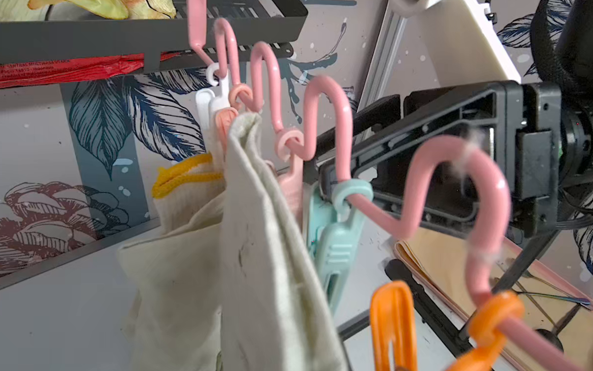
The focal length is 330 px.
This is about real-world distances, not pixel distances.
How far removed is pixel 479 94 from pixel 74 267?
0.59 metres

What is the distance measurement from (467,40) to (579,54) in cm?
6.7

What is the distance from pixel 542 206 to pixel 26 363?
553 millimetres

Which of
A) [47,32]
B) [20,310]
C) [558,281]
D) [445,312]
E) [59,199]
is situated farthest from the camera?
[558,281]

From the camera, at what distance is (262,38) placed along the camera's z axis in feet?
1.30

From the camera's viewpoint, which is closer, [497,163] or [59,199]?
[497,163]

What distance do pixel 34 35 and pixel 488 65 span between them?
1.034 feet

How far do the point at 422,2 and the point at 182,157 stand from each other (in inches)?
22.07

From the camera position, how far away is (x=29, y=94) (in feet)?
1.44

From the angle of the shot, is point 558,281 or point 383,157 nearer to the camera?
point 383,157

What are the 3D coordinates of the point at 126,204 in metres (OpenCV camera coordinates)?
(-0.297, 0.029, 0.610)

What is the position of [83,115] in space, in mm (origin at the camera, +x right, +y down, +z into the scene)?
(-306, -96, 494)

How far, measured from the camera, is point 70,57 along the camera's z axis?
28.6cm

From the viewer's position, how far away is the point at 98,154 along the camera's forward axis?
538mm

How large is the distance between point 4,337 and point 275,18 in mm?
497

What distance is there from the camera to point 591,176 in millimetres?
172

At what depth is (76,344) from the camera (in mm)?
456

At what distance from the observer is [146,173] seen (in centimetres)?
60.8

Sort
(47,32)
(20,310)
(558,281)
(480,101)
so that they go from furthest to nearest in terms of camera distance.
(558,281), (20,310), (47,32), (480,101)

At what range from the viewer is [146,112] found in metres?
0.55

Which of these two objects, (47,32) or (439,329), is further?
(439,329)

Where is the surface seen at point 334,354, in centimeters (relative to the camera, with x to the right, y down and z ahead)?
(0.7, 3.0, 6.5)

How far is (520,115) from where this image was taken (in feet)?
0.43
